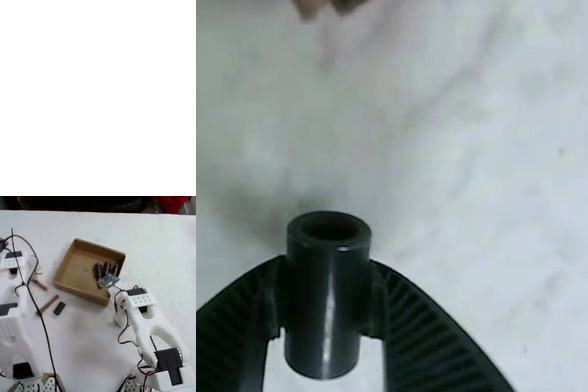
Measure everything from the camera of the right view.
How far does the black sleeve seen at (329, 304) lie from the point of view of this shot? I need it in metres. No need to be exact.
0.12 metres
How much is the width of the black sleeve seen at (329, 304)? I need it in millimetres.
21 millimetres
